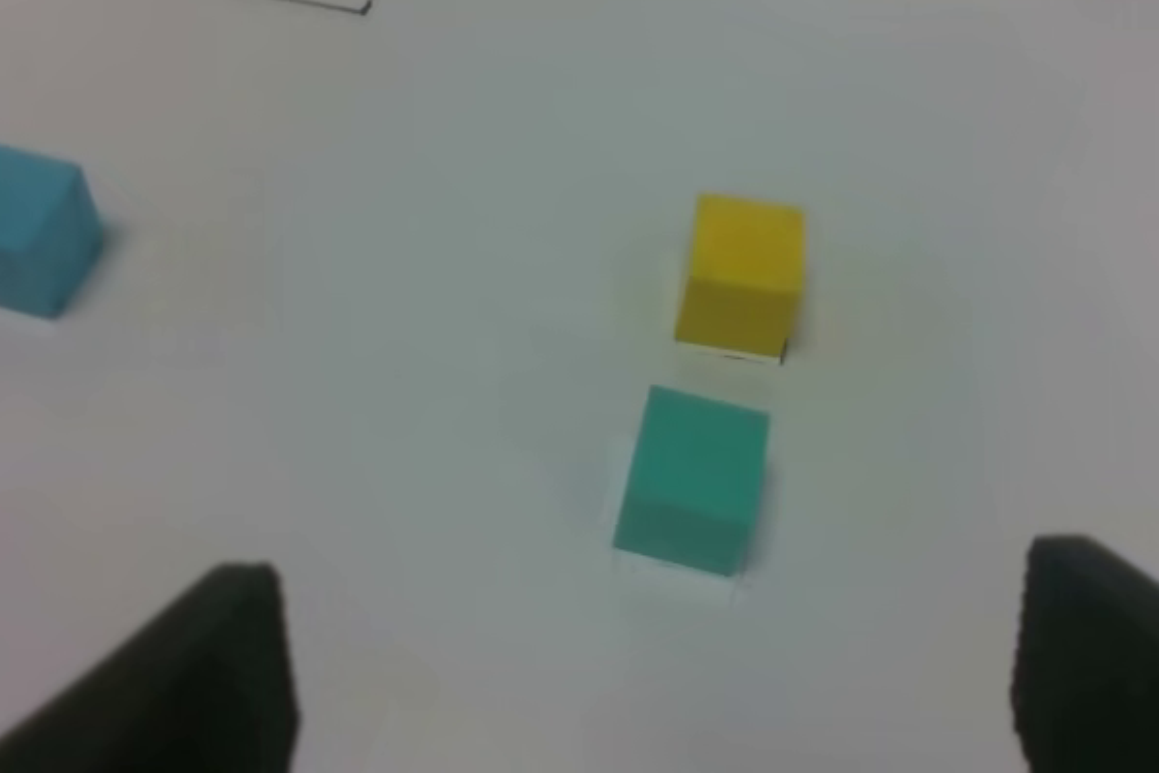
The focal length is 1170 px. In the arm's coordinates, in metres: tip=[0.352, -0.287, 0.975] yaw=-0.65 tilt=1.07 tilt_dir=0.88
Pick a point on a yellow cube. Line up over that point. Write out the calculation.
Yellow cube: at (746, 272)
Spot straight below the gripper: below the image
Offset right in the image ≈ 0.061 m
Offset up in the image ≈ 0.215 m
Image right, in the arm's axes = (cos(yaw), sin(yaw)) = (cos(-0.65), sin(-0.65)) = (0.796, -0.605)
Image up, in the arm's axes = (-sin(yaw), cos(yaw)) = (0.605, 0.796)
Move = offset right × image right + offset up × image up = 0.061 × (0.796, -0.605) + 0.215 × (0.605, 0.796) = (0.179, 0.134) m
Goal = tip + move = (0.352, -0.287) + (0.179, 0.134) = (0.531, -0.153) m
Distance to move = √(0.179² + 0.134²) = 0.224 m
Lined up already (within 0.02 m)? 0.224 ≥ 0.02, so no
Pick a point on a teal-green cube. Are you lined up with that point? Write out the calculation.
Teal-green cube: at (692, 478)
Spot straight below the gripper: below the image
Offset right in the image ≈ 0.037 m
Offset up in the image ≈ 0.133 m
Image right, in the arm's axes = (cos(yaw), sin(yaw)) = (cos(-0.65), sin(-0.65)) = (0.796, -0.605)
Image up, in the arm's axes = (-sin(yaw), cos(yaw)) = (0.605, 0.796)
Move = offset right × image right + offset up × image up = 0.037 × (0.796, -0.605) + 0.133 × (0.605, 0.796) = (0.110, 0.083) m
Goal = tip + move = (0.352, -0.287) + (0.110, 0.083) = (0.462, -0.204) m
Distance to move = √(0.110² + 0.083²) = 0.138 m
Lined up (within 0.02 m)? 0.138 ≥ 0.02, so no
